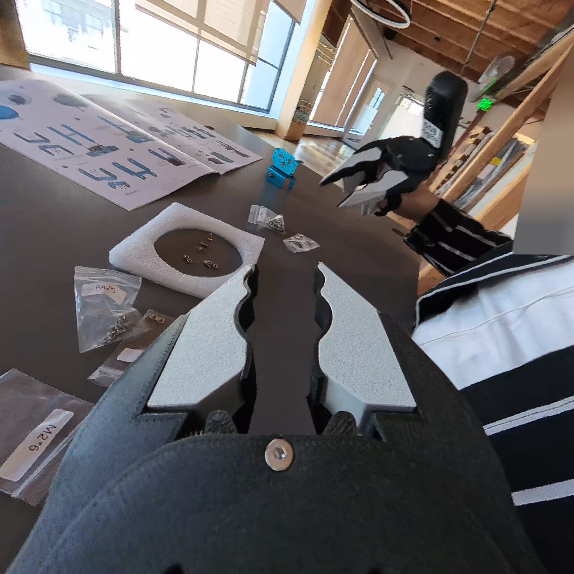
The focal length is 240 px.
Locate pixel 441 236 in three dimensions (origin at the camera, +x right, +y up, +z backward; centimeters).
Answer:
(24.2, 7.9, -37.8)

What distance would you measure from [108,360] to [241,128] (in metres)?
0.761

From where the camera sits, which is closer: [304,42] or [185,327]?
[185,327]

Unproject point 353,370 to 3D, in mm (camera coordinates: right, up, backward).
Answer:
(20, -25, -72)

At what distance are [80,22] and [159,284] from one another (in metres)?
4.118

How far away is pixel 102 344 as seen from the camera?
0.525 feet

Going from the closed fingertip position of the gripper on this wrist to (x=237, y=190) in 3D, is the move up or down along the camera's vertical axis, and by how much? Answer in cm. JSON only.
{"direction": "up", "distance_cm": 14.7}

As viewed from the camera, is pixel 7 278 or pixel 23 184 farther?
pixel 23 184

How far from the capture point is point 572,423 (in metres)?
0.150

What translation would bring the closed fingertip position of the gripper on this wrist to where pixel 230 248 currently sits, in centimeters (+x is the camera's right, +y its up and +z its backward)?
(-6.7, 3.1, -13.3)

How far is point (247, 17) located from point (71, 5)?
8.767ft

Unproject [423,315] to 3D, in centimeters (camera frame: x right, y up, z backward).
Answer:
(19.2, -4.1, -33.8)

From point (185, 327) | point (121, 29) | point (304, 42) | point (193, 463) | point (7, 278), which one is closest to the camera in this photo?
point (193, 463)

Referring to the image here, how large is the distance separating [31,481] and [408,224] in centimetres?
516.7

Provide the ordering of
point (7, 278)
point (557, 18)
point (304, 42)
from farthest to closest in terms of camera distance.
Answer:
1. point (304, 42)
2. point (557, 18)
3. point (7, 278)

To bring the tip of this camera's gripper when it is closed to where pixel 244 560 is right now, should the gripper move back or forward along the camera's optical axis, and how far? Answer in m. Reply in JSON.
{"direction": "back", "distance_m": 0.115}

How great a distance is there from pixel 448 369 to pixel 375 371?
21.1 centimetres

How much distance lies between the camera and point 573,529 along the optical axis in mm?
131

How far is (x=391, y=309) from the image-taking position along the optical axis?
1.079 feet

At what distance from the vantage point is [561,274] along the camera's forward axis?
21.5cm

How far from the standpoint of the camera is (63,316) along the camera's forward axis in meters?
0.162

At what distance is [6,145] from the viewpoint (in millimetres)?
261

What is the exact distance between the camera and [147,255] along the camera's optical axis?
21.4 centimetres

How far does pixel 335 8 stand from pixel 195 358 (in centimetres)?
729.7

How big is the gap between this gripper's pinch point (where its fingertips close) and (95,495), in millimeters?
125

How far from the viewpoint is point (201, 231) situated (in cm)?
28.8

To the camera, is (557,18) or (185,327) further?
(557,18)
